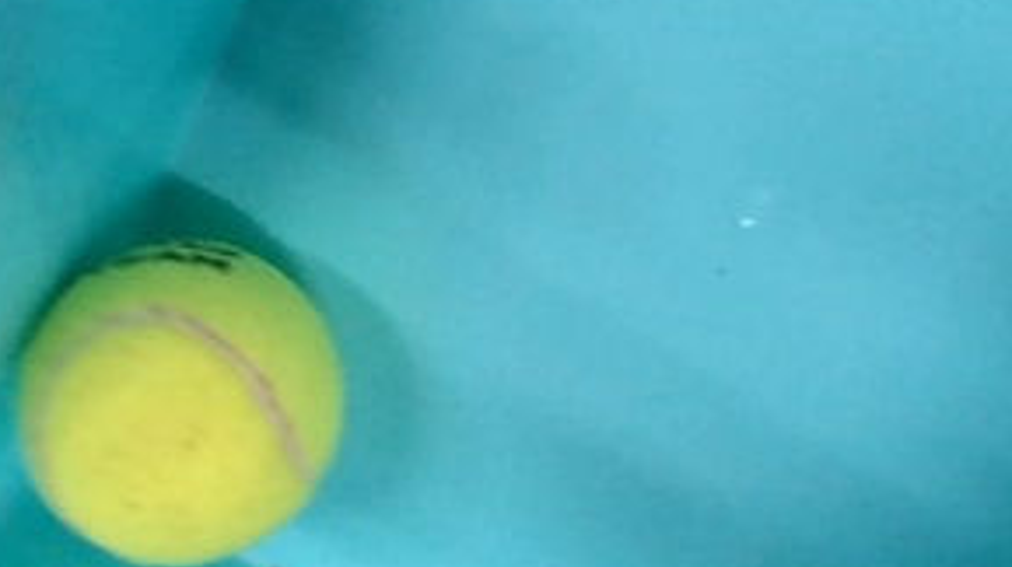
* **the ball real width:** 0.066 m
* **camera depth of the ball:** 0.262 m
